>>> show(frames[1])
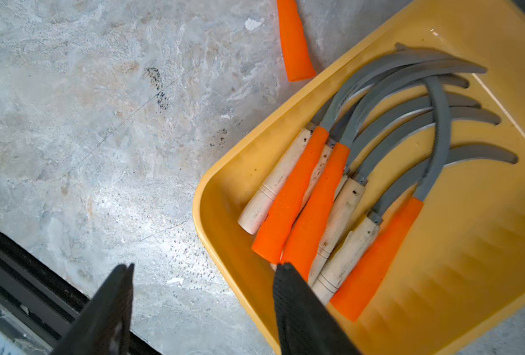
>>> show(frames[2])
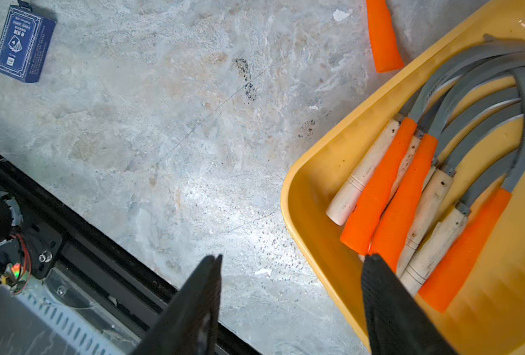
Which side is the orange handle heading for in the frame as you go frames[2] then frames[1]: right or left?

left

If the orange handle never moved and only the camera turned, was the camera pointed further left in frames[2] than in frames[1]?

yes

